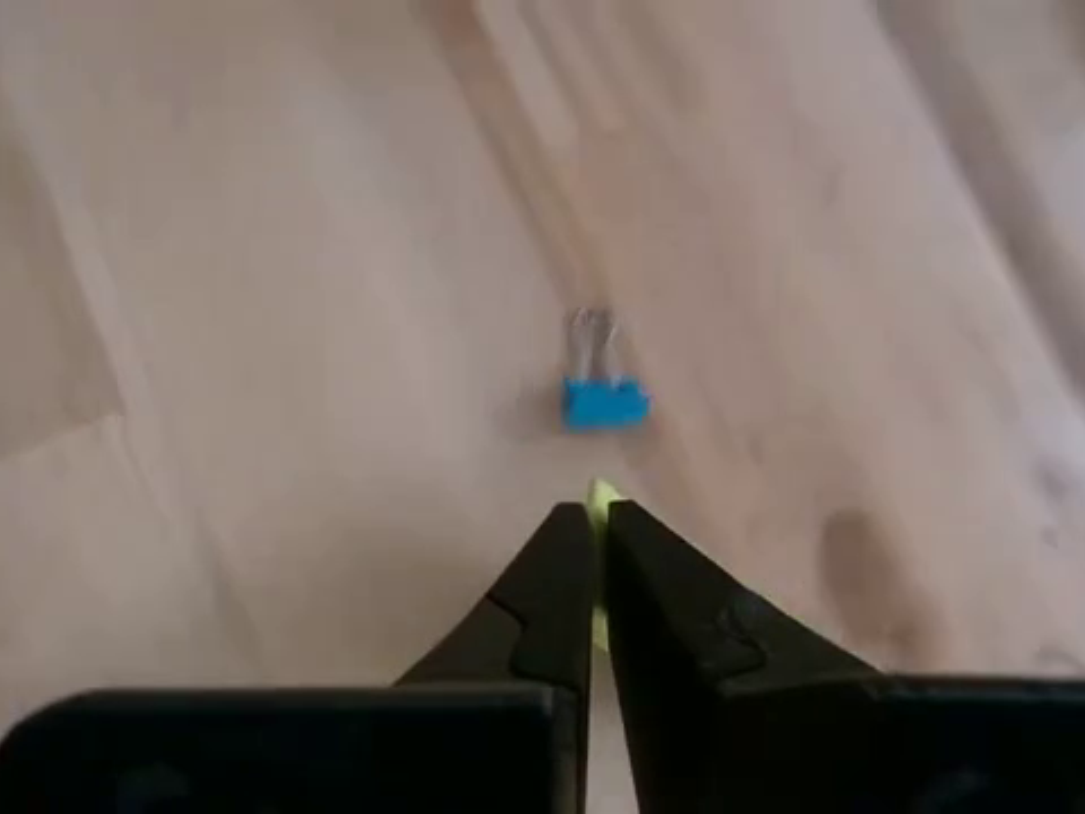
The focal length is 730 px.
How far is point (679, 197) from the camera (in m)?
0.15
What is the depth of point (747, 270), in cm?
15.3
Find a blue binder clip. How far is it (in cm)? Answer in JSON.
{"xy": [609, 403], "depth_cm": 13.9}
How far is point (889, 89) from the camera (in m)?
0.16
